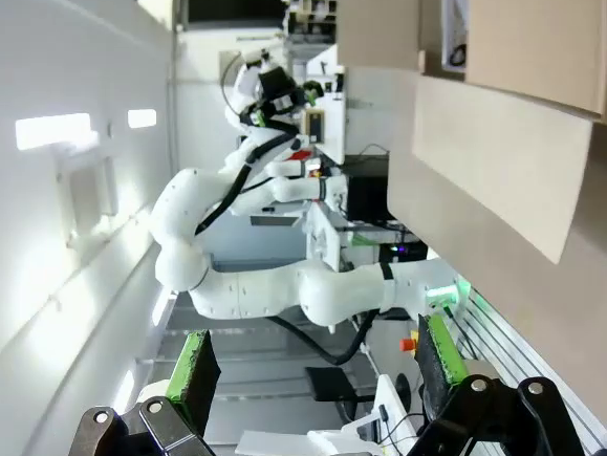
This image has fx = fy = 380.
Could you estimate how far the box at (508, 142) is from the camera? about 0.33 m
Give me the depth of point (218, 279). about 0.84 m
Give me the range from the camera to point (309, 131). about 2.19 m
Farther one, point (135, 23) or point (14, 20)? point (135, 23)
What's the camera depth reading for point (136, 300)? about 4.17 m
